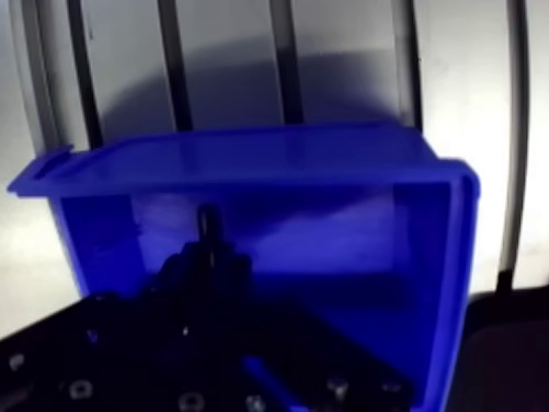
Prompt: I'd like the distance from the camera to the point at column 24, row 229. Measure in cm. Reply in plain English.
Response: Along the camera's viewing axis, the point at column 24, row 229 is 21.1 cm out.

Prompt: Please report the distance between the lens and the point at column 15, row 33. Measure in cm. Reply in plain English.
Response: Relative to the camera, the point at column 15, row 33 sits at a depth of 16.9 cm.

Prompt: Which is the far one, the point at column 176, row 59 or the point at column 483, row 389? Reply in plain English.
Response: Between the point at column 176, row 59 and the point at column 483, row 389, the greater distance from the camera belongs to the point at column 483, row 389.

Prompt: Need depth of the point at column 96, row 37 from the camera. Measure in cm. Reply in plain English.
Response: Seen from the camera, the point at column 96, row 37 lies at a depth of 17.5 cm.

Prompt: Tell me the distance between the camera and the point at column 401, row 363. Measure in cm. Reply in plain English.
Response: From the viewpoint of this photo, the point at column 401, row 363 is 16.0 cm away.

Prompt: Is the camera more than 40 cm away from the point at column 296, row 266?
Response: No.

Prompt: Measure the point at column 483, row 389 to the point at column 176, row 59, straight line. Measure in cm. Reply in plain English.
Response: The direct distance between the point at column 483, row 389 and the point at column 176, row 59 works out to 24.2 cm.

